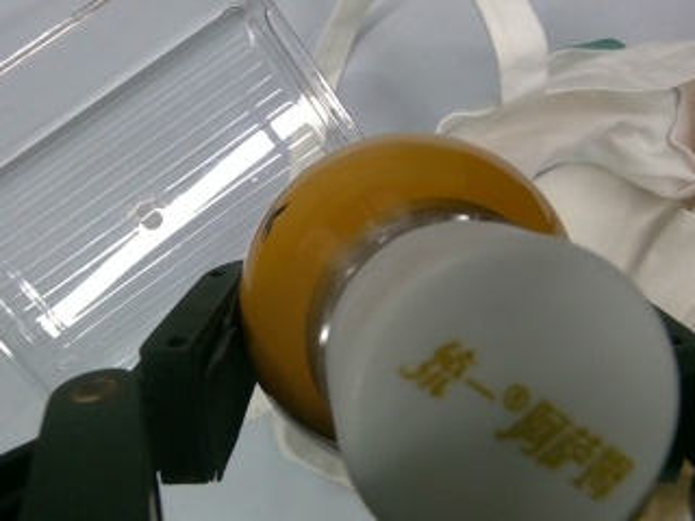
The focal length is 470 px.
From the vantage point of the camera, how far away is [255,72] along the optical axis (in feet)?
0.972

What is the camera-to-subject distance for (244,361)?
89mm

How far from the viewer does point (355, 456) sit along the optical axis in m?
0.050

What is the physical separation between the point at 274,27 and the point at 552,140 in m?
0.181

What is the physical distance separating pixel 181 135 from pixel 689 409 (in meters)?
0.292

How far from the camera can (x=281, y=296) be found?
0.079 metres

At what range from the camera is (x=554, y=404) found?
0.050 meters

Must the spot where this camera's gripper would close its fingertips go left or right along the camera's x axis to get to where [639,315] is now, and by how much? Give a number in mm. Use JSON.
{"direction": "right", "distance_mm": 19}

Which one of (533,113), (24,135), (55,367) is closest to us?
(533,113)

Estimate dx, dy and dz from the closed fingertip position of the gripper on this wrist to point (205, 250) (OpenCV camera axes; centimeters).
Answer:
(-10.4, -1.3, 19.4)

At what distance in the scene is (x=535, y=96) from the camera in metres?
0.229

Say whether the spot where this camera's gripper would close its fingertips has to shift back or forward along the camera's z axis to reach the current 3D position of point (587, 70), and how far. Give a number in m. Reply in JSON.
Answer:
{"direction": "forward", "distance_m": 0.135}

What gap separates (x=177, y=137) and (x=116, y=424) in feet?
0.873

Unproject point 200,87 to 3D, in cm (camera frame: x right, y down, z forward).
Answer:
(-9.1, -10.8, 29.4)

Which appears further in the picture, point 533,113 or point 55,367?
point 55,367

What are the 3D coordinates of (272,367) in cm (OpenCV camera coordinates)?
(-1.3, 1.9, 8.2)

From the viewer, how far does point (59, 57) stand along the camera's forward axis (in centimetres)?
28.3

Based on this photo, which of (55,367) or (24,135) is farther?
(55,367)

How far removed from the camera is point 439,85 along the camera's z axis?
0.308m

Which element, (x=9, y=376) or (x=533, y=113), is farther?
(x=9, y=376)

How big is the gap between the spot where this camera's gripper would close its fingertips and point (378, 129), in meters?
0.217

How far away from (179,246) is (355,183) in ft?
0.824

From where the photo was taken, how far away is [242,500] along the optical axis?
33.2cm

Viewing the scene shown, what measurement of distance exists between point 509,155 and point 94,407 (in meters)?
0.232

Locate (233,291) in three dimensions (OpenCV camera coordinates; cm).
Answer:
(-2.2, 0.6, 9.3)

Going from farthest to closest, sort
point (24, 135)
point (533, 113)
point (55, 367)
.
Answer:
point (55, 367), point (24, 135), point (533, 113)

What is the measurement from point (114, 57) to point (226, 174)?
0.316 ft
